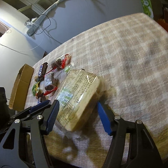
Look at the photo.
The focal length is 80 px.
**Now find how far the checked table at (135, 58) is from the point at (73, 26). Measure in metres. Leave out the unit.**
0.644

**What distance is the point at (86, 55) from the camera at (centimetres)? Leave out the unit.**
20.3

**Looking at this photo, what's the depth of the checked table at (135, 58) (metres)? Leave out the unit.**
0.129

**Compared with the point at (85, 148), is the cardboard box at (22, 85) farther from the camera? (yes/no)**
yes

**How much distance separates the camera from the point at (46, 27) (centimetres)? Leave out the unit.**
52.7

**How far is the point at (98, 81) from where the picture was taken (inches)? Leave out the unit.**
4.6

